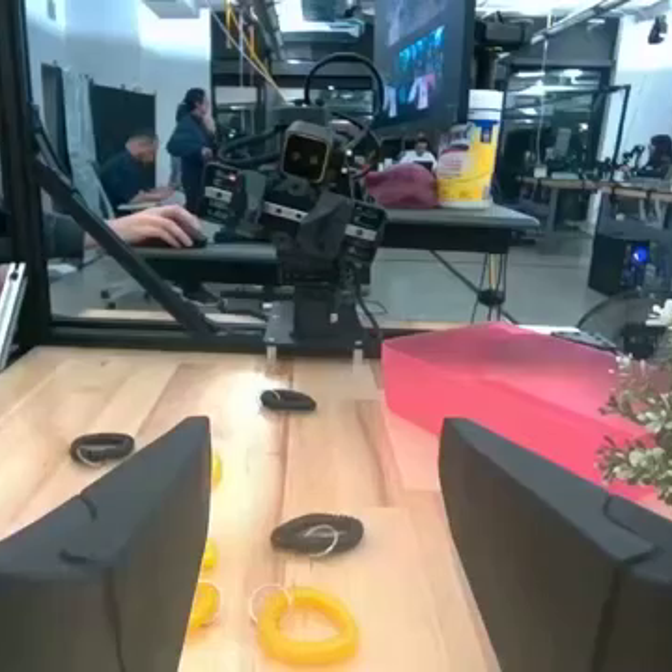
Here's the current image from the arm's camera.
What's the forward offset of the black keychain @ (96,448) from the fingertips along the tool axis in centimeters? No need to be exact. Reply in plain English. Approx. 35 cm.
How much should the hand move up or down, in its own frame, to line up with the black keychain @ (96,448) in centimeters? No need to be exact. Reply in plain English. Estimate: 21 cm down.
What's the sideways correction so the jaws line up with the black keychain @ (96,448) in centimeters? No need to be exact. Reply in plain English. 16 cm to the left, more or less.
